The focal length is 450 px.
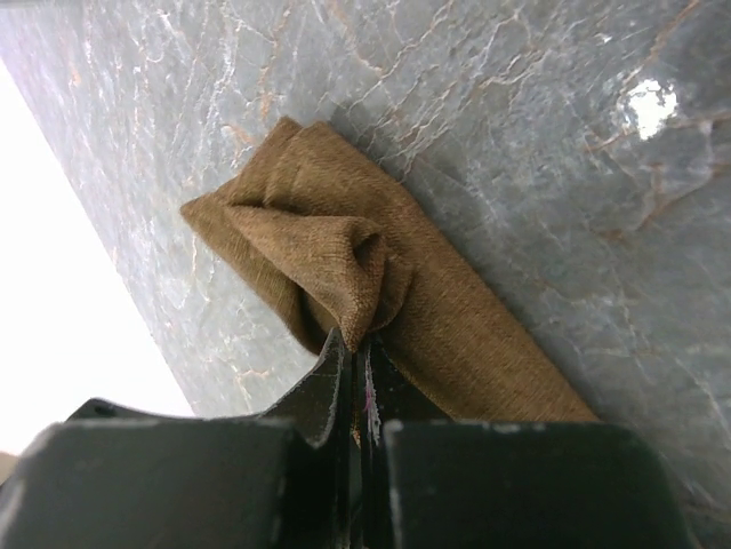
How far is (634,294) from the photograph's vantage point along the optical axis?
98 mm

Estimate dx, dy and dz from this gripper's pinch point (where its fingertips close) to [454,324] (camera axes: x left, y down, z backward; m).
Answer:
(-0.027, -0.007, 0.023)

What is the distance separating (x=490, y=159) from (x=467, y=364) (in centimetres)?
5.6

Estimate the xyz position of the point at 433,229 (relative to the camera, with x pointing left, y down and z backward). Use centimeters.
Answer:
(-2.0, -1.3, -13.0)

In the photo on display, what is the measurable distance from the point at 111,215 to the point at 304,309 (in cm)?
36.5

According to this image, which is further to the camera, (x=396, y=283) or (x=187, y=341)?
(x=187, y=341)

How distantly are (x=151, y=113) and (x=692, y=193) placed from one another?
0.267 meters

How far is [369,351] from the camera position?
0.118 meters

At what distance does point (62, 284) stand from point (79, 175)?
178mm

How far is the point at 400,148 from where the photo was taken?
0.427 ft

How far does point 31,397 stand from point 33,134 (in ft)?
1.115

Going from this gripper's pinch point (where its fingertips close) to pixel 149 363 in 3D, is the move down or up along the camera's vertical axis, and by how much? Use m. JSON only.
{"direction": "down", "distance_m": 0.104}

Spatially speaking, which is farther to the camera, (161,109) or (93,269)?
(93,269)

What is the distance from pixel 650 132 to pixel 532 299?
49 millimetres

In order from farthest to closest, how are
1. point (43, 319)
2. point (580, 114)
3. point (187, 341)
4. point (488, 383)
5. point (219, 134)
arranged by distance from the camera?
point (43, 319) > point (187, 341) > point (219, 134) > point (488, 383) > point (580, 114)

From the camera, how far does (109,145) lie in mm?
350

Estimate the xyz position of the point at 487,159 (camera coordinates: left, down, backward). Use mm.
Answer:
(-31, -29, -111)

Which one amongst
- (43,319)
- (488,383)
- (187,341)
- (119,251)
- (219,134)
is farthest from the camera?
(43,319)

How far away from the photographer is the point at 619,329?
104 millimetres

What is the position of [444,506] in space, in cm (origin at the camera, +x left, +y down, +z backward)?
(-0.6, 1.6, -3.1)

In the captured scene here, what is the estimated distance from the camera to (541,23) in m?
0.089

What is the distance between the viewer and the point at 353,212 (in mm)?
136

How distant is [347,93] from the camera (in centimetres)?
13.6

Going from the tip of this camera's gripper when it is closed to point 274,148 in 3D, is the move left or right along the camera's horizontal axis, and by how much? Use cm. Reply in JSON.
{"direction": "left", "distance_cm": 2.8}

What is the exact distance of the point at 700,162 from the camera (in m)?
0.079

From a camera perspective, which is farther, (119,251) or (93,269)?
(93,269)

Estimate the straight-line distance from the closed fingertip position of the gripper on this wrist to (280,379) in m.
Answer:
0.156
